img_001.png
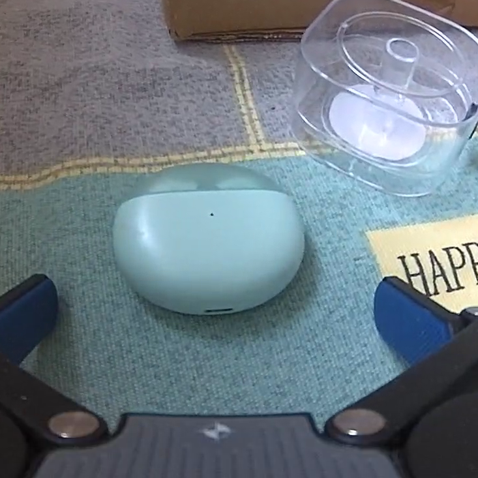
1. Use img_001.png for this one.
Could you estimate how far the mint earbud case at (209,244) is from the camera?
approximately 141 mm
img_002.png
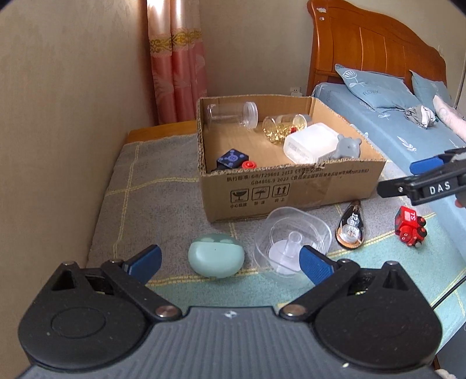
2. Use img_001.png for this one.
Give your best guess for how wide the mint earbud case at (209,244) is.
approximately 60 mm
